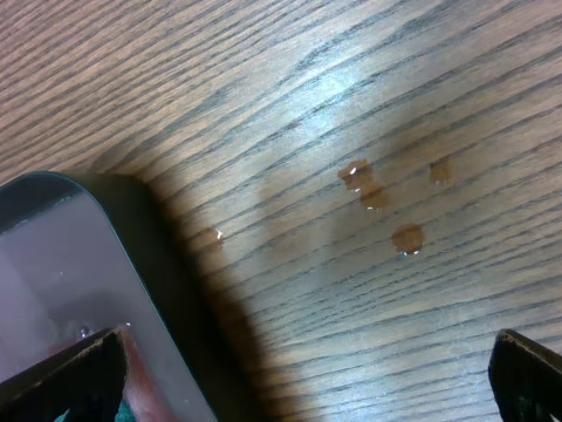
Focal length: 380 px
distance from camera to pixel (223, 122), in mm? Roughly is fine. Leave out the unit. 164
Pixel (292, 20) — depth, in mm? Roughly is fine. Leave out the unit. 148
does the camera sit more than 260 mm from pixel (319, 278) No.
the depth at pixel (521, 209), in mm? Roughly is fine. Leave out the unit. 144
